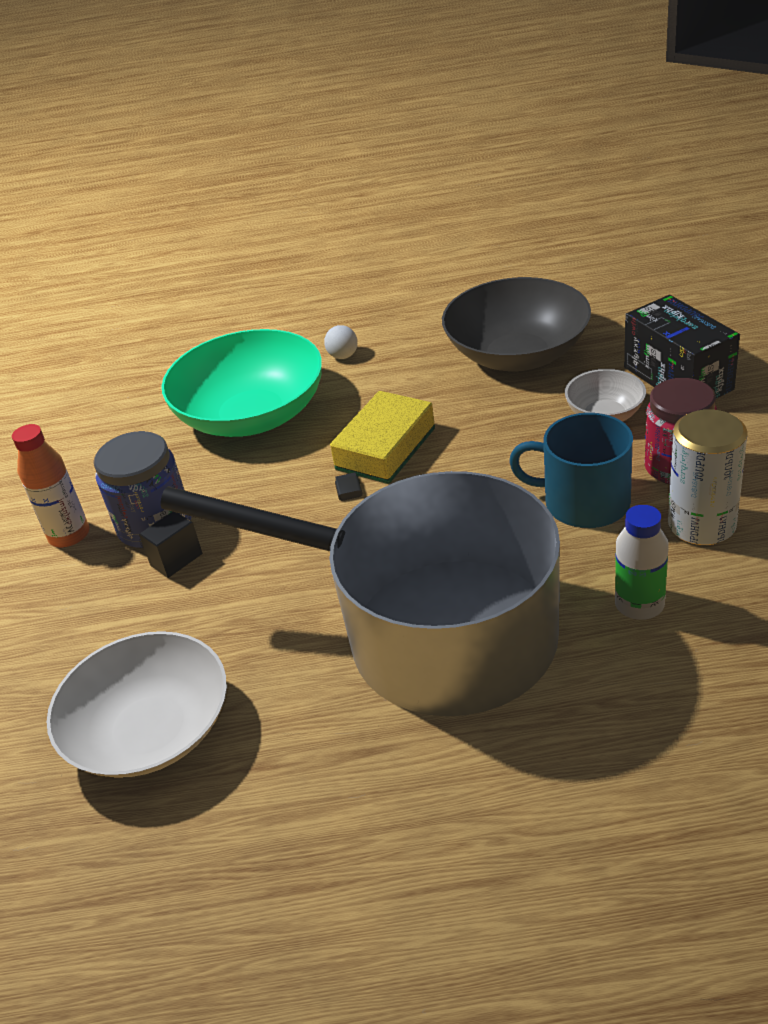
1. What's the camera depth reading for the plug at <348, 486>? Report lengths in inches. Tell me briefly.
Its depth is about 46.7 inches.
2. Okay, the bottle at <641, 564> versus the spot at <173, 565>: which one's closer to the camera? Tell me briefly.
Should be the bottle at <641, 564>.
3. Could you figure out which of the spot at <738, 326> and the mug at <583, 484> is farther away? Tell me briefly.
The farther one is the spot at <738, 326>.
